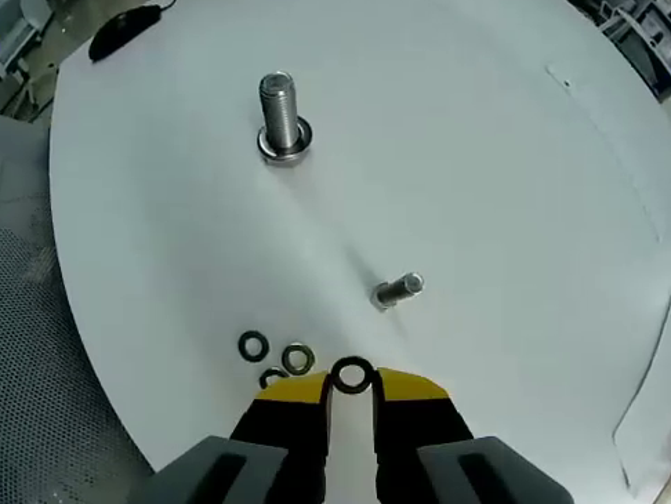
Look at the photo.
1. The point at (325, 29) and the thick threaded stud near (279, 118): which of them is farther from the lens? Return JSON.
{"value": "point at (325, 29)"}
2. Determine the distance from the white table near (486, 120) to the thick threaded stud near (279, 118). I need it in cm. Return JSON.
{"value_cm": 18.4}
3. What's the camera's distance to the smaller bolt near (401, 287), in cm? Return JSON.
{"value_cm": 12.6}
